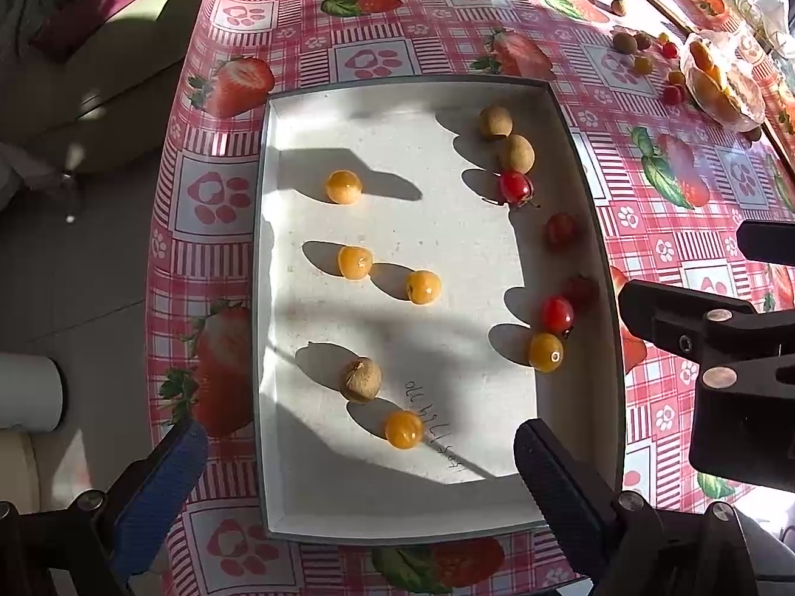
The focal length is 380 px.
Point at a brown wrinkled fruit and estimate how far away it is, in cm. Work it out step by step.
Position in the image: (362, 376)
Edge pixels: (356, 402), (365, 357)
Size in pixels = sqrt((365 - 356)^2 + (402 - 357)^2) = 46 px
True size: about 2.6 cm
Distance from the camera = focal length * true size / size in pixels = 380 * 2.6 / 46 = 21.5 cm
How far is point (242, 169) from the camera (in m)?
0.265
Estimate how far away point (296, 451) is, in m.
0.222
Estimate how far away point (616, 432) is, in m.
0.178
